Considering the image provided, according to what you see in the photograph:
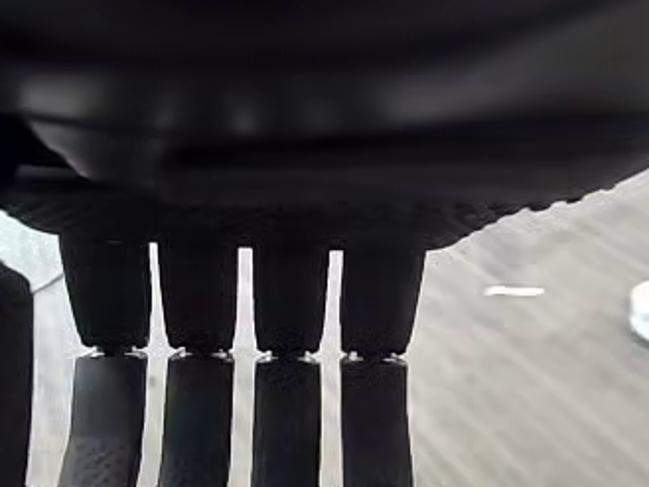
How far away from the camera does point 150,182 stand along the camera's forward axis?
6.5cm

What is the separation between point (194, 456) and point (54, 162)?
7.8 cm

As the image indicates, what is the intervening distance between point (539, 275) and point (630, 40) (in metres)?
0.82

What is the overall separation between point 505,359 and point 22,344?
698mm

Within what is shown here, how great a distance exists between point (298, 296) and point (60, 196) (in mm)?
59

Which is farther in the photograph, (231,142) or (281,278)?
(281,278)

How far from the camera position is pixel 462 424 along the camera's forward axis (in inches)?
25.66

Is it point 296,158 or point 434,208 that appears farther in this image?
point 434,208

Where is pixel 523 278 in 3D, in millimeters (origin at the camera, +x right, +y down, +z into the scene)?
(269, 52, 830)

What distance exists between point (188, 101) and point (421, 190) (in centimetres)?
2.7

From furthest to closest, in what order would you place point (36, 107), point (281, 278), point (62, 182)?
1. point (281, 278)
2. point (62, 182)
3. point (36, 107)

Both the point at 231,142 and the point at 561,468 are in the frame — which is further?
the point at 561,468

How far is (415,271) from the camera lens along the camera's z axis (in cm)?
12.7

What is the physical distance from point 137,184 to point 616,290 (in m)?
0.81

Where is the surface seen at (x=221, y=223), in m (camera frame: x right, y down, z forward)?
(-0.018, -0.003, 0.102)

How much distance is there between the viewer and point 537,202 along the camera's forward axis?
74 millimetres

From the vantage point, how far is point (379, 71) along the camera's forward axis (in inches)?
2.19

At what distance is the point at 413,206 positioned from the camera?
8.3 cm

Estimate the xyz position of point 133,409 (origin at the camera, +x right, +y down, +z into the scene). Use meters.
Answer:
(-0.042, 0.036, 0.123)

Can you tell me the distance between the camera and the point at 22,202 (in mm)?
82

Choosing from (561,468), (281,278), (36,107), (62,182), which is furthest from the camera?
(561,468)

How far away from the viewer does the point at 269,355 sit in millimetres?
141

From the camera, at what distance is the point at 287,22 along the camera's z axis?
52 millimetres
